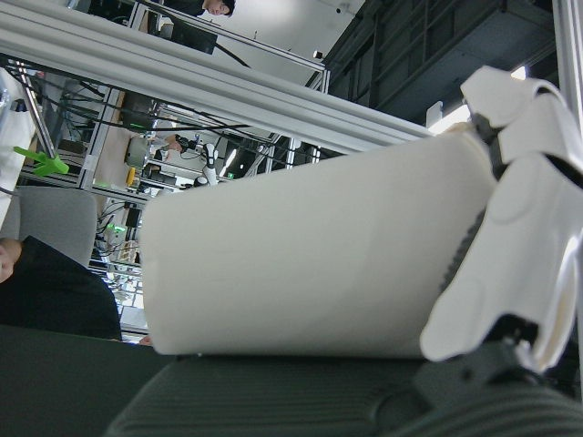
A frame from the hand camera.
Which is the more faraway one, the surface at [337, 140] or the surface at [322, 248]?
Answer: the surface at [337, 140]
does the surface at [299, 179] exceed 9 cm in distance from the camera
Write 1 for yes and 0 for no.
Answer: 1
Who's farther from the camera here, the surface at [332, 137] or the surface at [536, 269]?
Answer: the surface at [332, 137]
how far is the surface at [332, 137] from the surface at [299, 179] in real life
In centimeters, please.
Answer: about 43.5 cm
